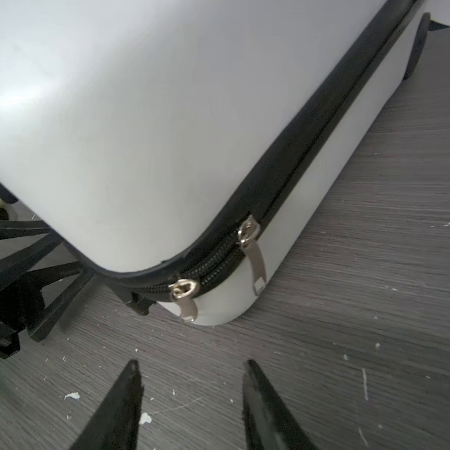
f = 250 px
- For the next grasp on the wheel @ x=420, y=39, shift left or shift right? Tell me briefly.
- Measured against the claw, the wheel @ x=420, y=39 lies right.
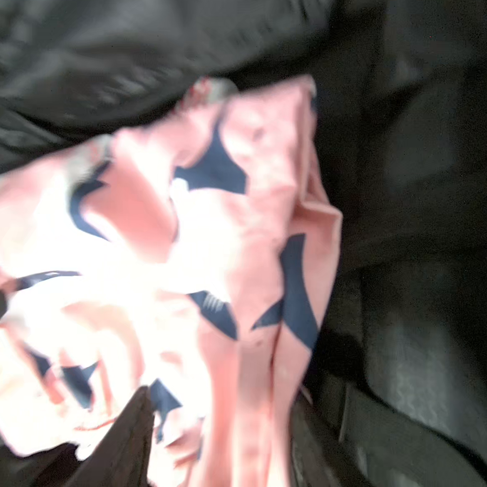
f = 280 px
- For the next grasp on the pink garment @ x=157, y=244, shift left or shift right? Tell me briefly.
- Measured against the claw, the pink garment @ x=157, y=244 lies left.
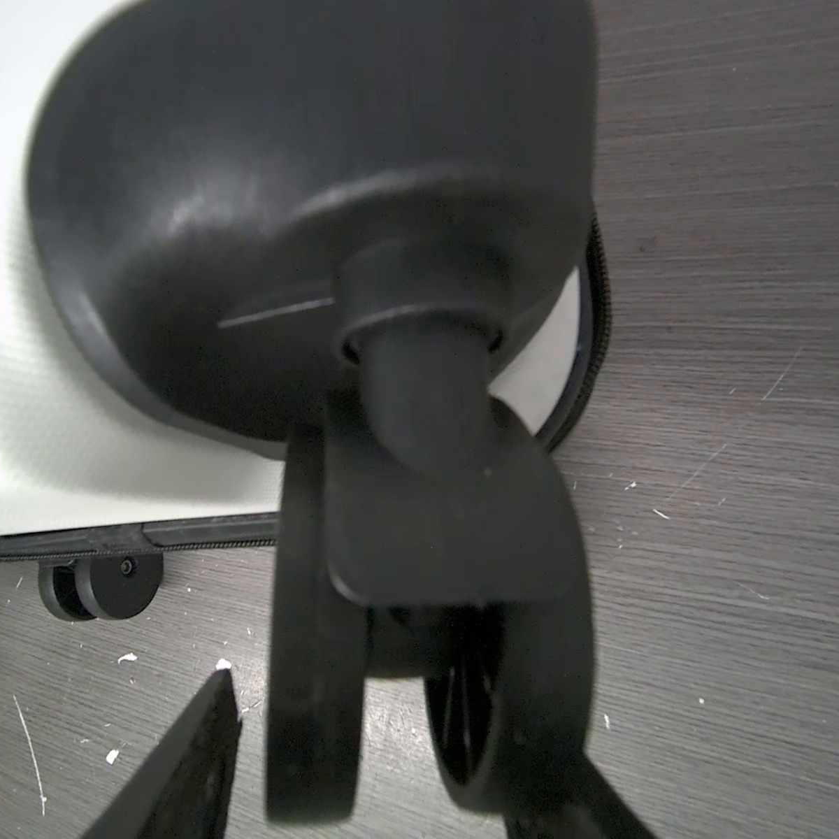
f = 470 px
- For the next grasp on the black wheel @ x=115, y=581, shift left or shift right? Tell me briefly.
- Measured against the claw, the black wheel @ x=115, y=581 lies left.
